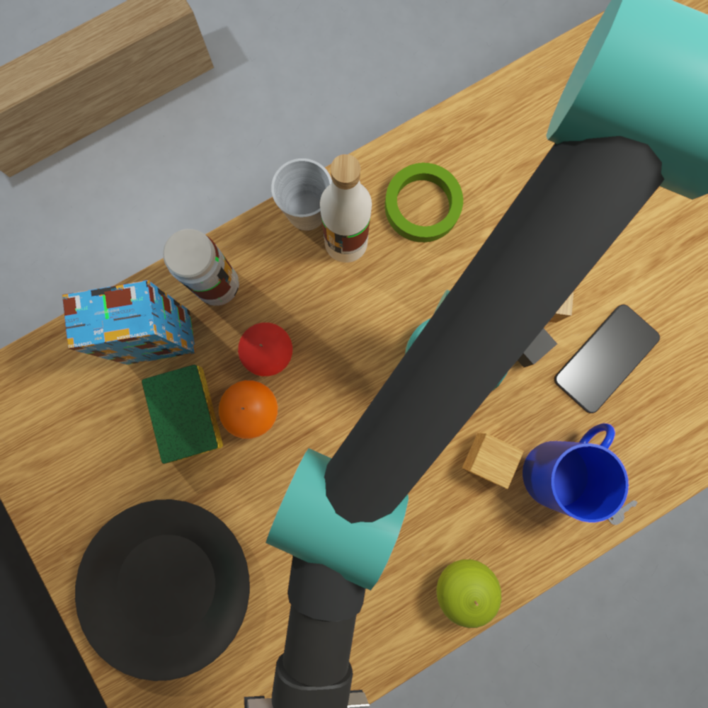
<question>Note to self: check how much farther point [88, 284] is from the camera than the jar @ [200, 267]. Report lengths in centimeters.</question>
<answer>109</answer>
<question>For point [290, 154] and the cup @ [301, 192], whose distance to the camera is larger?</question>
<answer>point [290, 154]</answer>
<question>Camera distance of point [502, 284]? Report lengths in centimeters.</question>
<answer>34</answer>
<question>Depth reading at the key @ [620, 515]? Report lengths in centimeters.</question>
<answer>76</answer>
<question>What's the depth to point [258, 197]? Report lengths in centimeters.</question>
<answer>177</answer>
<question>Is point [653, 592] more remote from the camera than point [537, 149]? Answer yes or no.</question>
<answer>Yes.</answer>
<question>Tell me the distance between the camera and point [225, 531]. Report lengths in centimeters.</question>
<answer>73</answer>
